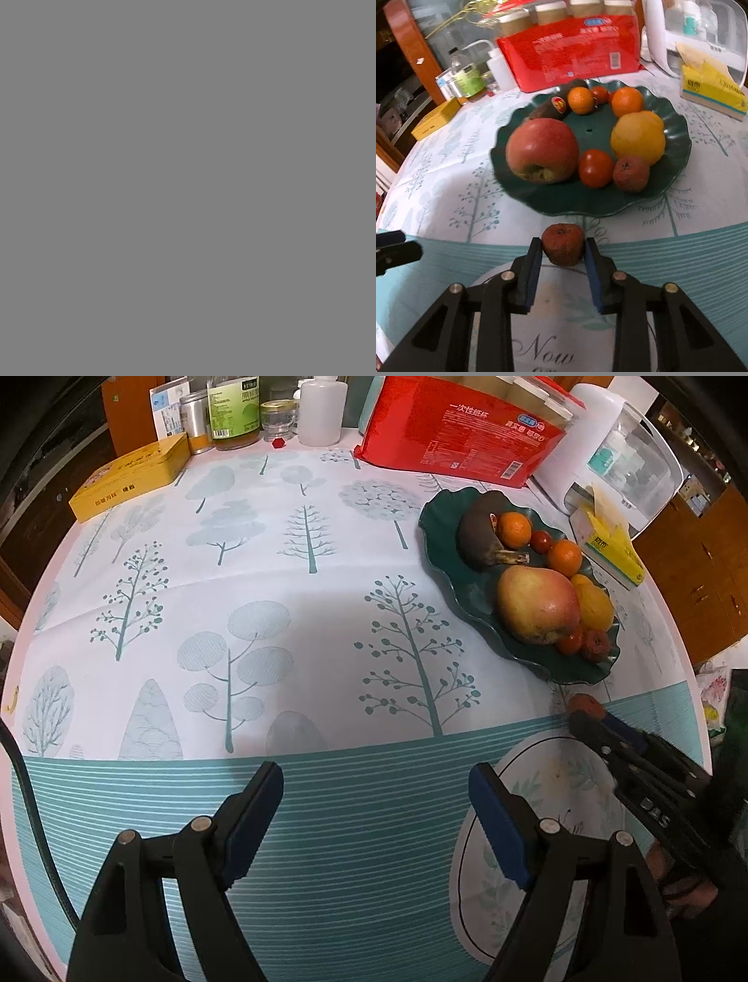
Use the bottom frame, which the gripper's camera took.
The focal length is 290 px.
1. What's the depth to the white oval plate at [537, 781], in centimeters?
18
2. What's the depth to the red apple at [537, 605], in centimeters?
16
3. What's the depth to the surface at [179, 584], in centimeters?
18
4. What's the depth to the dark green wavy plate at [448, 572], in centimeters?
20
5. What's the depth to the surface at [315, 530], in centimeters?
22
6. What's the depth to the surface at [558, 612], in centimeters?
16
